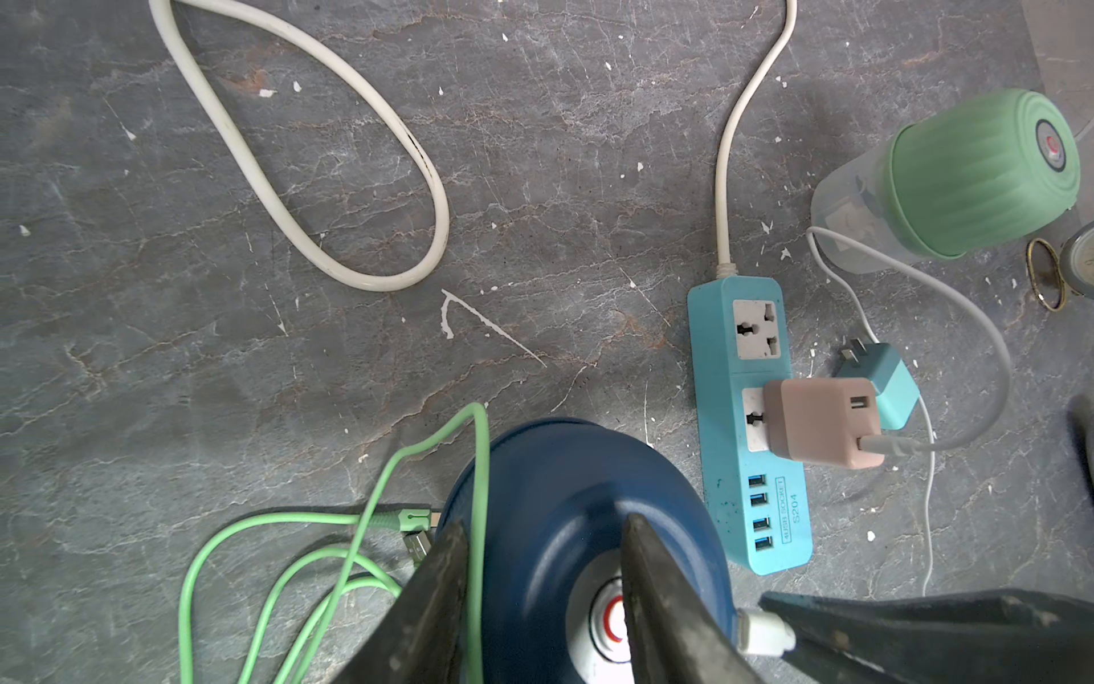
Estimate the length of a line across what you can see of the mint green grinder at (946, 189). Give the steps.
Real size ≈ 8.3 cm
Edge pixels: (918, 122), (972, 249)
Size in the image = √((972 − 918)² + (249 − 122)²) = 138 px
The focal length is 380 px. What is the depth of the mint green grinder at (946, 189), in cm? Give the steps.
Depth = focal length × real size / size in the image = 380 × 8.3 / 138 = 22.9 cm
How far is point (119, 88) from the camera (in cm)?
16.7
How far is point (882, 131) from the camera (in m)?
0.348
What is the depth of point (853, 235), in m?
0.279
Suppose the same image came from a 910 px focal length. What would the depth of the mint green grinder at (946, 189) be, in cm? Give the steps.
Depth = focal length × real size / size in the image = 910 × 8.3 / 138 = 54.7 cm
